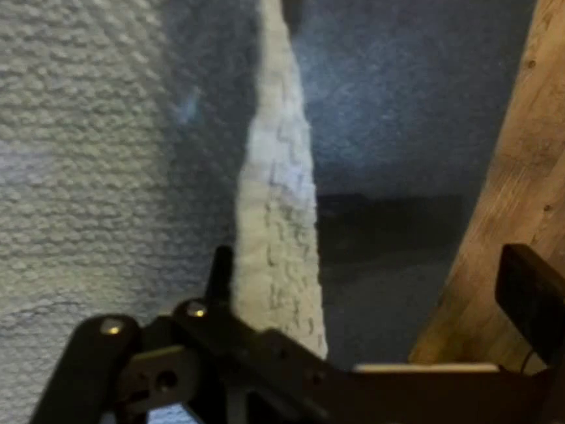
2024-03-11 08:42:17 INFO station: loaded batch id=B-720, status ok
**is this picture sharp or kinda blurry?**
it's fairly soft and blurry overall.

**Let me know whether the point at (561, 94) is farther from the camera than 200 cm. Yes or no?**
No

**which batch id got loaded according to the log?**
B-720

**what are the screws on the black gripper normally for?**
holding parts together

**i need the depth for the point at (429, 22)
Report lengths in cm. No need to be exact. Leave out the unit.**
16

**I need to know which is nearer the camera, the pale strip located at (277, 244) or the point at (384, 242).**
pale strip located at (277, 244)

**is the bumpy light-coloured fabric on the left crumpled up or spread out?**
it's spread out mostly flat.

